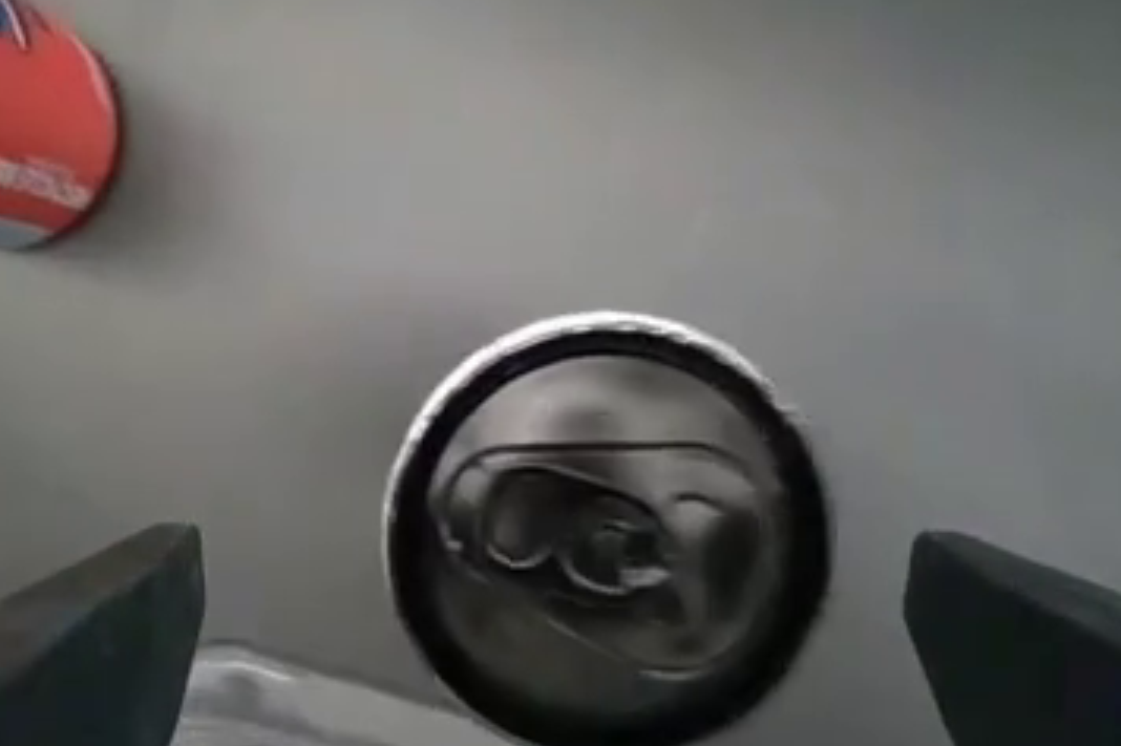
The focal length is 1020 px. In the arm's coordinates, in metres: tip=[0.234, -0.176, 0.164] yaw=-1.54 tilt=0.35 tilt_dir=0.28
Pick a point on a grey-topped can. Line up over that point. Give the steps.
Grey-topped can: pixel (609, 533)
Going straight down, the gripper lands at: (560, 533)
Gap right in the image ≈ 0.006 m
Gap up in the image ≈ 0.001 m
Image right, in the arm's axes = (cos(yaw), sin(yaw)) = (cos(-1.54), sin(-1.54)) = (0.031, -1.000)
Image up, in the arm's axes = (-sin(yaw), cos(yaw)) = (1.000, 0.031)
Move = gap right × image right + gap up × image up = 0.006 × (0.031, -1.000) + 0.001 × (1.000, 0.031) = (0.001, -0.006) m
Goal = tip + move = (0.234, -0.176) + (0.001, -0.006) = (0.235, -0.182) m
Length of the move = √(0.001² + (-0.006)²) = 0.006 m
Already lined up (within 0.02 m)? 0.006 < 0.02, so yes
